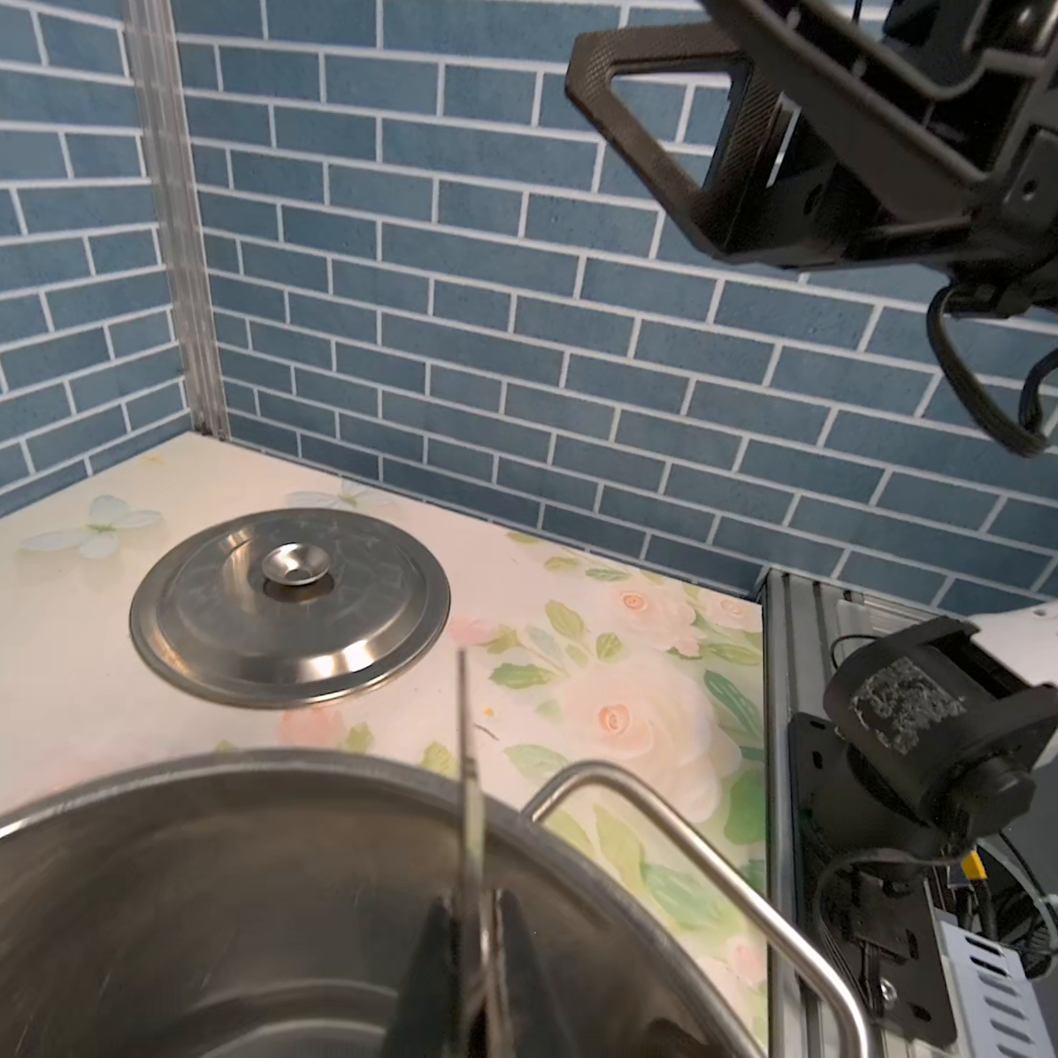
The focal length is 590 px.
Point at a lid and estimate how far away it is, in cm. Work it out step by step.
Location: (295, 602)
Edge pixels: (133, 638), (445, 576)
Apparent size = √((445 - 133)² + (638 - 576)²) = 318 px
Physical size ≈ 25.1 cm
Depth = focal length · physical size / apparent size = 590 · 25.1 / 318 = 46.6 cm
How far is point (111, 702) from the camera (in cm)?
40.9
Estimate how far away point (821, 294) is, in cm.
49.0
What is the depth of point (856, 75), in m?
0.116
